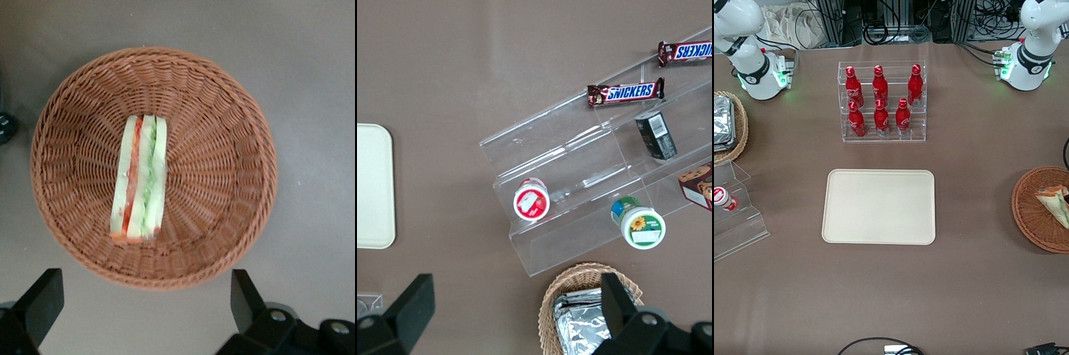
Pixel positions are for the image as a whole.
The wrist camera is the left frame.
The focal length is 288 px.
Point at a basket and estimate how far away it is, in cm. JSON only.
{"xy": [229, 149], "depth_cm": 36.7}
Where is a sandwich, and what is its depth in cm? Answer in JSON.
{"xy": [141, 178], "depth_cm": 30.5}
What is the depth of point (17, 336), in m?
0.09
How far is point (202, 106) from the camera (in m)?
0.36
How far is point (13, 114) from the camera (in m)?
0.39
